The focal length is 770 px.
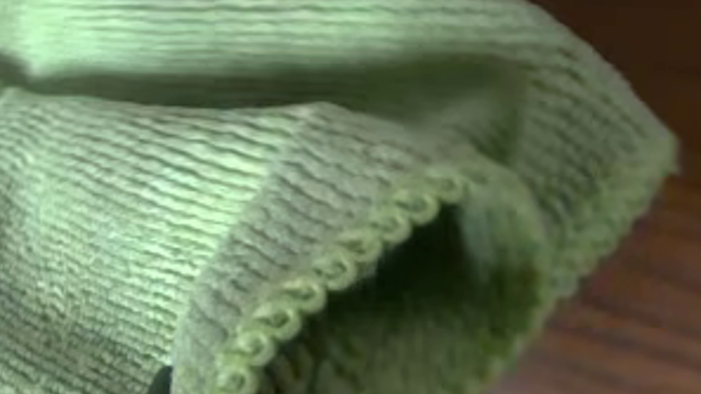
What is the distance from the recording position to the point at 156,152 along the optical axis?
139mm

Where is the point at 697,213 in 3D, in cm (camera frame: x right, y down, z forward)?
(5.7, 0.2, 14.2)

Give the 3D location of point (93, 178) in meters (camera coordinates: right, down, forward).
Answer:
(-0.049, -0.003, 0.141)

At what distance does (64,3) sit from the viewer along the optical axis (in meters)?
0.151

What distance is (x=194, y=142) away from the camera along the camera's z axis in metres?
0.138

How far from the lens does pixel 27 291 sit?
0.464ft

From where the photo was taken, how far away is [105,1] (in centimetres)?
14.8

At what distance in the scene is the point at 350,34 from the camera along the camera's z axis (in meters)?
0.136

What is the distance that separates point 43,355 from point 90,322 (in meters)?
0.011

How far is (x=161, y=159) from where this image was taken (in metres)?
0.138

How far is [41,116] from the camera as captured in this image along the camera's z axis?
5.78 inches

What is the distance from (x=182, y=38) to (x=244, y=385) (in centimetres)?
8.6

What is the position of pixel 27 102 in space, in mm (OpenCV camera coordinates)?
(-67, -19, 149)

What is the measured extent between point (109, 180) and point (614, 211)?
0.281ft

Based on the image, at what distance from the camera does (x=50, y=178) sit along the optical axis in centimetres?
14.3

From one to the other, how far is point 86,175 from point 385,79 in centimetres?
5.9

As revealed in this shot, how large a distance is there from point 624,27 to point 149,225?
9.0 cm
